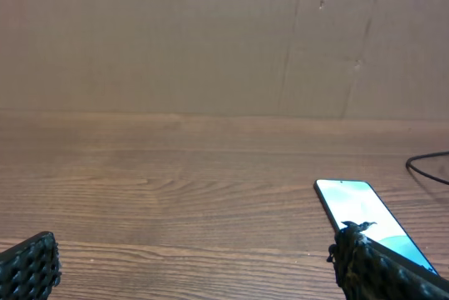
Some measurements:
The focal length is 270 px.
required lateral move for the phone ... Right.
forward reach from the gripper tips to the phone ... 21.7 centimetres.
